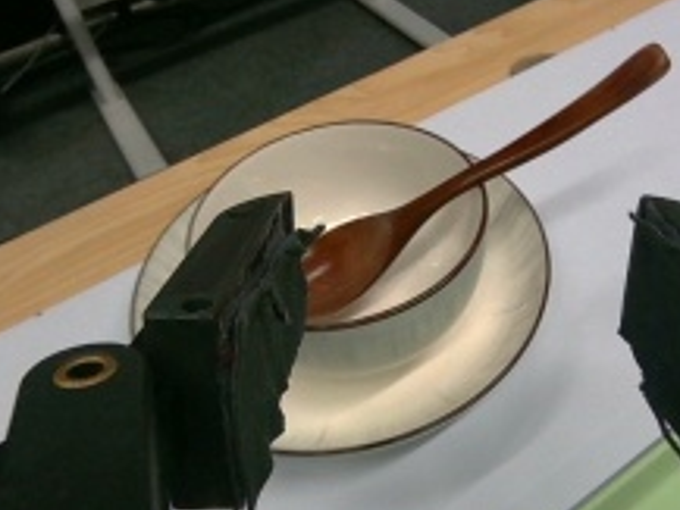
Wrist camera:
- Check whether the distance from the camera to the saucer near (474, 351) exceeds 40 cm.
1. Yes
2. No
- 2
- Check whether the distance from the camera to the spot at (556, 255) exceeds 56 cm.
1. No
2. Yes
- 1
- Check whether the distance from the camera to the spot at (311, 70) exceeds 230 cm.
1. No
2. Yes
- 1
